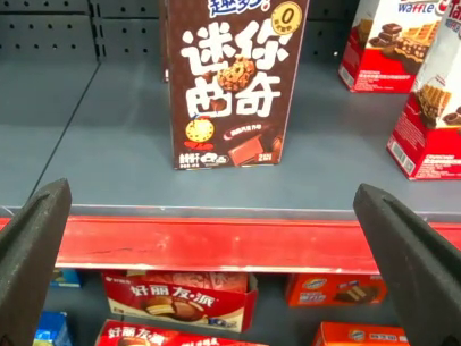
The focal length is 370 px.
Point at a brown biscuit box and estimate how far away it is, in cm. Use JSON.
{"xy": [233, 78], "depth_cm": 26.1}
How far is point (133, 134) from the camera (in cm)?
34.5
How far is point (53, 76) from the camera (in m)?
0.43
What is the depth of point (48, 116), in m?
0.37
